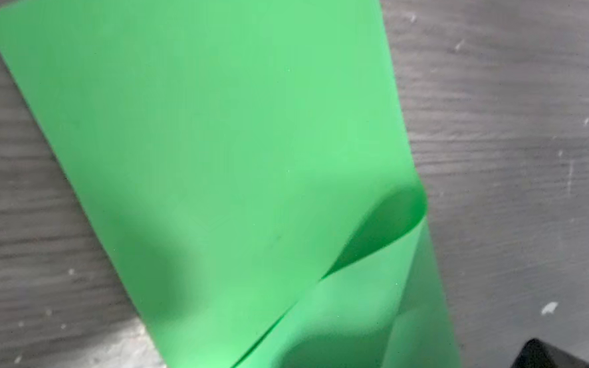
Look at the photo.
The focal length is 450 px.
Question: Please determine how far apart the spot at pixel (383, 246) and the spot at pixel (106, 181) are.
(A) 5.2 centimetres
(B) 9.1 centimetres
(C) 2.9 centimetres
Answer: B

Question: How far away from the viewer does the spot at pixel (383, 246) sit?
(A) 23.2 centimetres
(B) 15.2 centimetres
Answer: B

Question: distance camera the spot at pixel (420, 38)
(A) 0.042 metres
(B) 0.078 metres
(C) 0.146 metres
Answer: C

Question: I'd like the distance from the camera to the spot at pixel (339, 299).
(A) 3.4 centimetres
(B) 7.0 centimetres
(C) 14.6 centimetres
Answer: C

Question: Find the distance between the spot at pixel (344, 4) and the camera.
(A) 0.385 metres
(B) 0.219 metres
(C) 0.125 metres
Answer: C

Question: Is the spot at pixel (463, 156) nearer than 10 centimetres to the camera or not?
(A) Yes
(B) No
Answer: B

